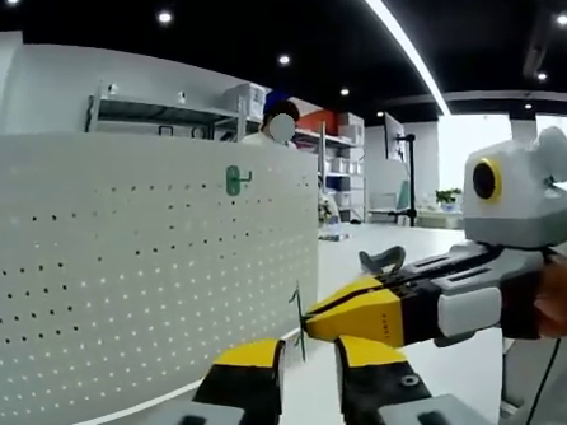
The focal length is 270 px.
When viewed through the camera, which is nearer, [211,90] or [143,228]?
[143,228]

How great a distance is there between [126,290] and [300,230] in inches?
13.41

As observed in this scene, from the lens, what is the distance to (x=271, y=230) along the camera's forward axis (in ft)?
1.529

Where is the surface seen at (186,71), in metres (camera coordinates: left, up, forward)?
(1.207, 1.686, 2.791)

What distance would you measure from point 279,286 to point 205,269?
16.8 cm

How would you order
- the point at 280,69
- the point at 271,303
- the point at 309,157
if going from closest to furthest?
1. the point at 271,303
2. the point at 309,157
3. the point at 280,69

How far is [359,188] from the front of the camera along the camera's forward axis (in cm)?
498.0

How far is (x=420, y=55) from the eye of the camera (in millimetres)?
2446

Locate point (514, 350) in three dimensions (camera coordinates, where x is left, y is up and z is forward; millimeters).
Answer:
(-791, -489, 579)

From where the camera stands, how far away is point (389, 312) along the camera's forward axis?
108 millimetres

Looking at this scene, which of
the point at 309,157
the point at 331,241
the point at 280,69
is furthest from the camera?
the point at 280,69

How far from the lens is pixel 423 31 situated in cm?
235.6

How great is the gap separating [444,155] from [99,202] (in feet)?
19.211

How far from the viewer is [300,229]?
0.526 meters

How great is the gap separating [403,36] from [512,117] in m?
4.055

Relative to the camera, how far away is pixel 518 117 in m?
3.774

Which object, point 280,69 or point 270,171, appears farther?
point 280,69

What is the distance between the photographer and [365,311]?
4.44 inches

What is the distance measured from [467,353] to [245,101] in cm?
298.7

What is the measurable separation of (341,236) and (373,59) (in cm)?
316.7

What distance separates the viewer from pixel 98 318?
9.81 inches

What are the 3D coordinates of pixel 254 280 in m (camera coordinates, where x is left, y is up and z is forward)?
(0.049, -0.114, 0.441)

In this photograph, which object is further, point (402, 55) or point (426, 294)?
point (402, 55)
